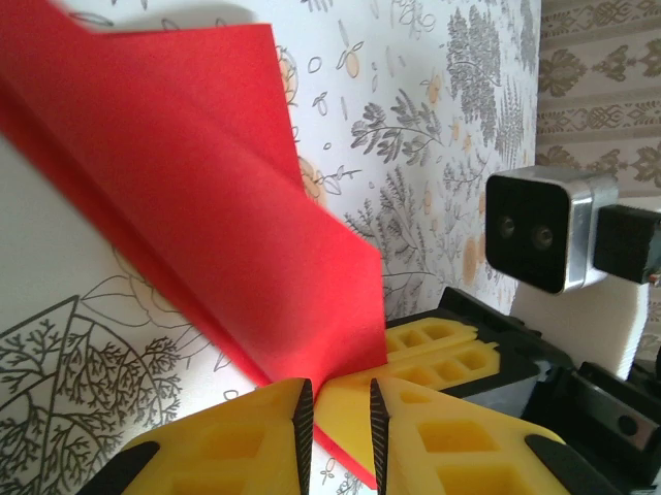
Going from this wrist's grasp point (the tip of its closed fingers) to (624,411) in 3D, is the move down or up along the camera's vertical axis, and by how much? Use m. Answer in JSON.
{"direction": "down", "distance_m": 0.018}

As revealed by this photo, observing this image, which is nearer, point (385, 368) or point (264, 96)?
point (264, 96)

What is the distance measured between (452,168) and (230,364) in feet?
0.679

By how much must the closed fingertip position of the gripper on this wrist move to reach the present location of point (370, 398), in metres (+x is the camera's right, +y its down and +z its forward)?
(0.009, 0.009, 0.022)

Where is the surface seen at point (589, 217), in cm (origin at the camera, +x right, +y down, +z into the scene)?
(8.4, -1.0, 13.1)

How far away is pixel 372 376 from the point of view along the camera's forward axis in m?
0.128

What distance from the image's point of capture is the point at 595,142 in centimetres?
58.3

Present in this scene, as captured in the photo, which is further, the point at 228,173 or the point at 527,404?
the point at 527,404

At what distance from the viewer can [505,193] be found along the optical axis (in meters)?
0.156

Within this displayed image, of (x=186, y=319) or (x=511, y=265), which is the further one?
(x=511, y=265)

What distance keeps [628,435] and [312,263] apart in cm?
11.6

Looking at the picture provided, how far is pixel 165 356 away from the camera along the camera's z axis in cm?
9.5

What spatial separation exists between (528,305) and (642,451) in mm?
61

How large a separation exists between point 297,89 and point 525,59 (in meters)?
0.453

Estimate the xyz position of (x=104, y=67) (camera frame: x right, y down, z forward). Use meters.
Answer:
(-0.043, -0.034, 0.075)

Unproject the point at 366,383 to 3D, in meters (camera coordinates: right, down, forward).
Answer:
(0.010, 0.042, 0.125)

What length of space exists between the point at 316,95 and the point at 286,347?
0.278 ft

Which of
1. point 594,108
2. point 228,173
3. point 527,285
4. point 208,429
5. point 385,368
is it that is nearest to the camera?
point 208,429

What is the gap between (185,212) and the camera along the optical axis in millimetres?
91

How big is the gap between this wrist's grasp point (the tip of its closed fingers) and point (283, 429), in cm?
2.7

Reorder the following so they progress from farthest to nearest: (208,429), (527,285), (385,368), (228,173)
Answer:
1. (527,285)
2. (385,368)
3. (228,173)
4. (208,429)

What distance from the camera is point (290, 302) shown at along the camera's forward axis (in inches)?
4.38

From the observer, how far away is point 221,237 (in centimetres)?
9.7

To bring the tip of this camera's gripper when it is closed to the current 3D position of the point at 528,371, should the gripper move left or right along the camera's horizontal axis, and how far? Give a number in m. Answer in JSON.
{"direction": "right", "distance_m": 0.061}

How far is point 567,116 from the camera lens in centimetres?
59.8

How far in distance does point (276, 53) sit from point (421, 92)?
12.7cm

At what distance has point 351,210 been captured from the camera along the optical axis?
162 millimetres
